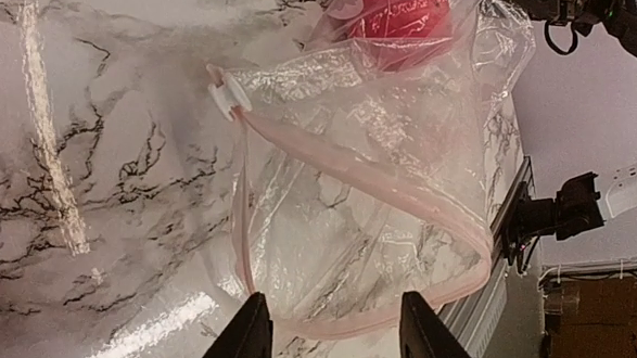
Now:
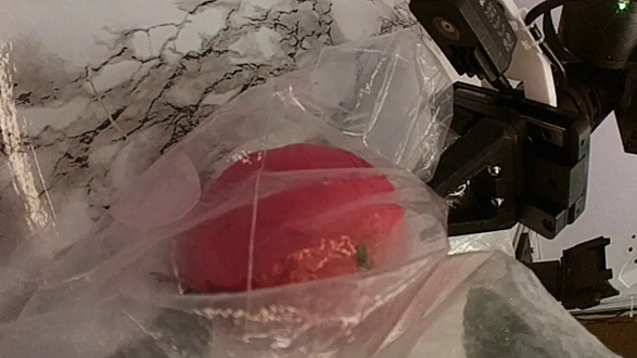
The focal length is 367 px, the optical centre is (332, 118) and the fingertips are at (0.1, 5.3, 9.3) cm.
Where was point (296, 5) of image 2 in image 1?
out of view
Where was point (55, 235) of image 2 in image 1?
[258, 3]
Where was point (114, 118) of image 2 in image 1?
out of view
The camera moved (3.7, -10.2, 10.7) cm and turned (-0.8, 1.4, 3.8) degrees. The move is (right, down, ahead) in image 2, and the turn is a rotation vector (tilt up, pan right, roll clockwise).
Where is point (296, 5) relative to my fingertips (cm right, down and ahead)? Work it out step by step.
Match in image 1: out of view, so can't triangulate
Depth by eye ≈ 20.8 cm
Right of the camera ≈ -2.1 cm
Down from the camera ≈ -6.6 cm
Offset = (right, down, depth) - fingertips = (-2.1, -6.6, 20.8) - (0.1, 5.3, 9.3) = (-2.2, -11.9, 11.5) cm
Between the fingers? no
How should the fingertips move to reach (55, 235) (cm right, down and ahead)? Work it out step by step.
Match in image 1: (258, 3)
Lens distortion: too large to triangulate
Depth by eye ≈ 8.9 cm
Right of the camera ≈ -8.8 cm
Down from the camera ≈ 3.7 cm
Offset = (right, down, depth) - fingertips = (-8.8, 3.7, 8.9) - (0.1, 5.3, 9.3) = (-8.9, -1.6, -0.4) cm
Between the fingers? no
